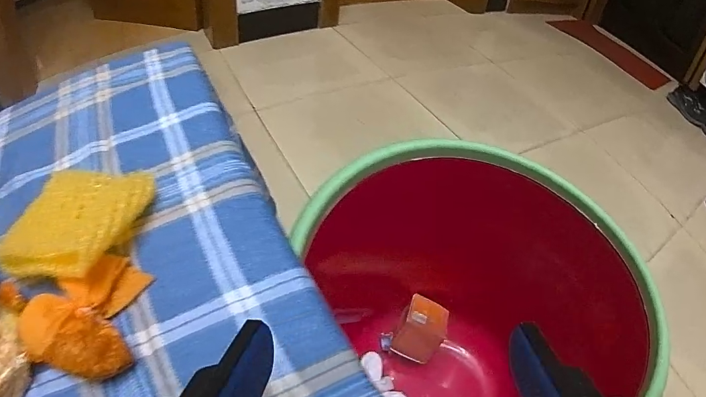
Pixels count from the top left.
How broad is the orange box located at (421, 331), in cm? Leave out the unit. 4.7
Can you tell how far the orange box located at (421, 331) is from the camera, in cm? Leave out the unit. 41.2
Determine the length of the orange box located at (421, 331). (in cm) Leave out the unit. 6.7
